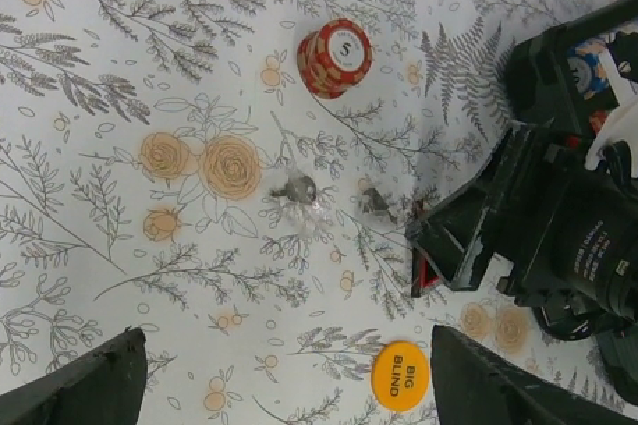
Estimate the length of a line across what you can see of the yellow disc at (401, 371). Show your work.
Real size ≈ 4.9 cm
Opposite edges: (401, 342), (401, 411)
Size in the image = 411 - 342 = 69 px
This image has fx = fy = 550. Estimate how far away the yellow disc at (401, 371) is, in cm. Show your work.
Depth = focal length * real size / size in the image = 550 * 4.9 / 69 = 39.1 cm
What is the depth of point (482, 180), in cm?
31.0
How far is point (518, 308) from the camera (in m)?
0.442
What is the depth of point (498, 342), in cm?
43.0
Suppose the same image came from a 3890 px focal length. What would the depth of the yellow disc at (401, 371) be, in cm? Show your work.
Depth = focal length * real size / size in the image = 3890 * 4.9 / 69 = 276.2 cm
